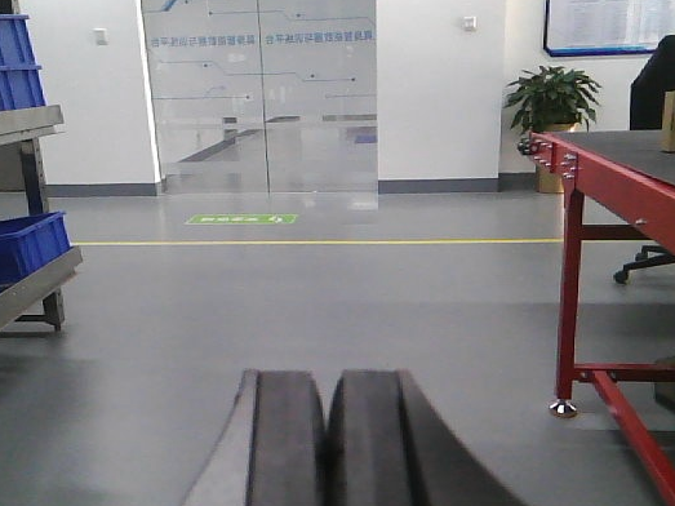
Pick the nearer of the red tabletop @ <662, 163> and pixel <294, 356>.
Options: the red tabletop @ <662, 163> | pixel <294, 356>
the red tabletop @ <662, 163>

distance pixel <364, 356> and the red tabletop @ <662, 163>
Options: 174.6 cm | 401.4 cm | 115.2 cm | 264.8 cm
115.2 cm

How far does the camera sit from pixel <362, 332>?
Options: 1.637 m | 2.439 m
2.439 m

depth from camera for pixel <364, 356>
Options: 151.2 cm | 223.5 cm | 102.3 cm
223.5 cm

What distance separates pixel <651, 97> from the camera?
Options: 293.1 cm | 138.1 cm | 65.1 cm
293.1 cm

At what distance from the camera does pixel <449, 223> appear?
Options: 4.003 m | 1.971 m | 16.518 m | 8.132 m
4.003 m

